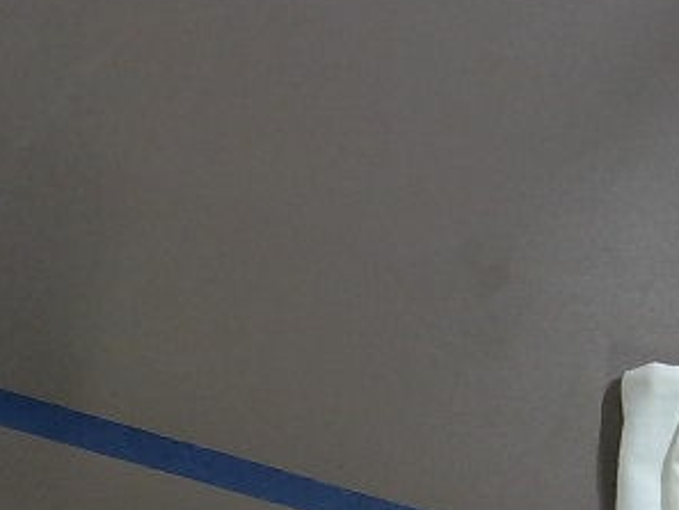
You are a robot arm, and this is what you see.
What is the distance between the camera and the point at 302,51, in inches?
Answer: around 14.4 in
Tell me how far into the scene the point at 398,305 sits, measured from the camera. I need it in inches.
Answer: around 13.4 in
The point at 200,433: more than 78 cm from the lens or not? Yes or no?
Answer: no
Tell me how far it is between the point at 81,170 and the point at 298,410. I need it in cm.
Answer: around 10.1 cm
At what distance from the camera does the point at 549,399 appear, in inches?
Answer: around 13.4 in
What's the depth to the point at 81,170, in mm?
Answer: around 334 mm
